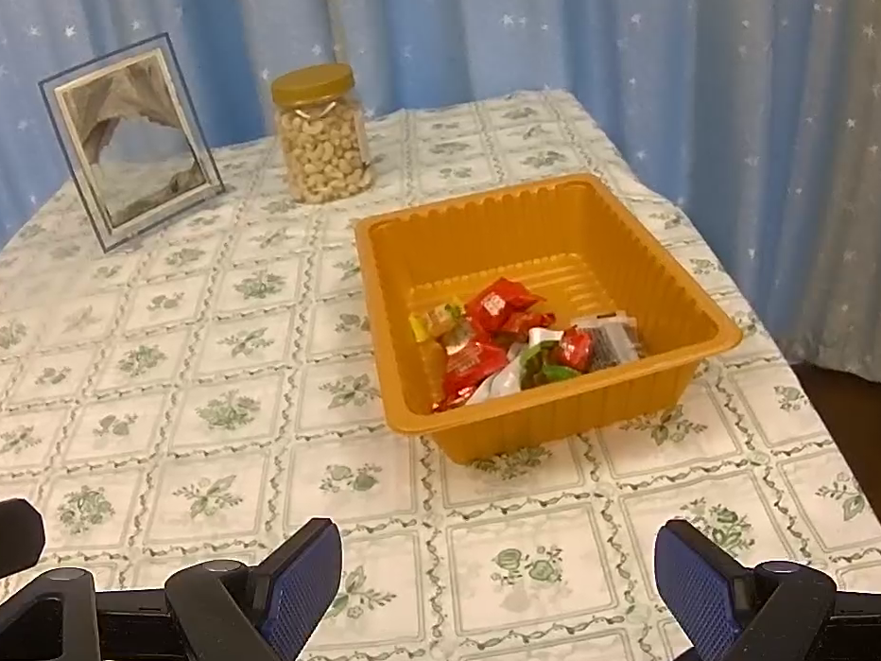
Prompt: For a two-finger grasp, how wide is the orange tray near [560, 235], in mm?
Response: 215 mm

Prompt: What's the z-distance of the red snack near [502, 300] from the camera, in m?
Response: 0.530 m

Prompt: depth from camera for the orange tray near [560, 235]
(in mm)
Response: 616 mm

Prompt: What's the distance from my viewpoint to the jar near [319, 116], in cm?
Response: 71.7 cm

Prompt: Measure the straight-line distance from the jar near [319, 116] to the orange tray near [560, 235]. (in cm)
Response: 30.9 cm

